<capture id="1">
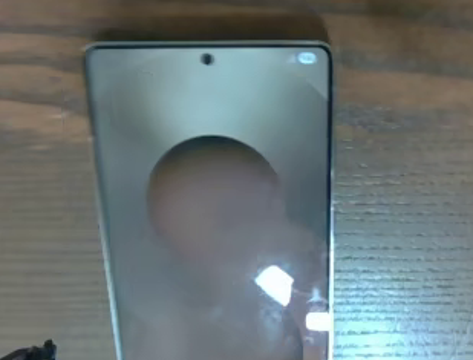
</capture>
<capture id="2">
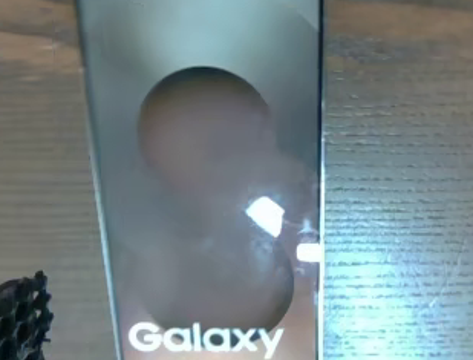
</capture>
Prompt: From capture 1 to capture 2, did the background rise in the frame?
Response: Yes.

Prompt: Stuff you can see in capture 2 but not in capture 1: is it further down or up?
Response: Down.

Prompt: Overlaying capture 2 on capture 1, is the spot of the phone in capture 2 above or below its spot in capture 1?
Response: Above.

